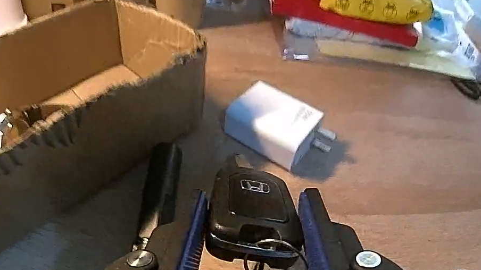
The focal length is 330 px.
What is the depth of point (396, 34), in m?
0.356
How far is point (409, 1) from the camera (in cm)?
33.5
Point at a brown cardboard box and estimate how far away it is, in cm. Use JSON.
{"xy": [119, 66], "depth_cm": 28.0}
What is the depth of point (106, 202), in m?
0.183
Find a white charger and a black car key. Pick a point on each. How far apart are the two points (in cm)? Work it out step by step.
White charger: pixel (270, 121), depth ≈ 21.8 cm
Black car key: pixel (255, 222), depth ≈ 10.2 cm
Difference in the image plane ≈ 3.1 cm
Depth difference = 21.8 - 10.2 = 11.6 cm
Straight-line distance = √(difference in the image plane² + depth difference²) = √(3.1² + 11.6²) = 12.0 cm
